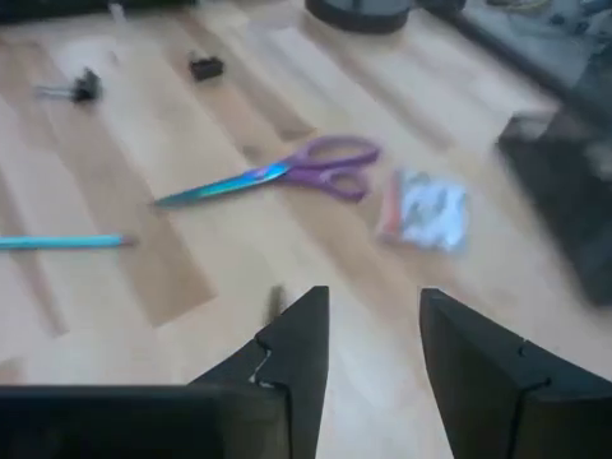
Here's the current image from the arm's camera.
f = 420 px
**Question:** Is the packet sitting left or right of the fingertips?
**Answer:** Right.

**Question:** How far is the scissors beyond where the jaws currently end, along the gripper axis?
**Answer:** About 10.6 inches.

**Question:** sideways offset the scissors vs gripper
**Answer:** Left 1.9 inches.

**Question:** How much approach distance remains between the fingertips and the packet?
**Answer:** About 10.0 inches.

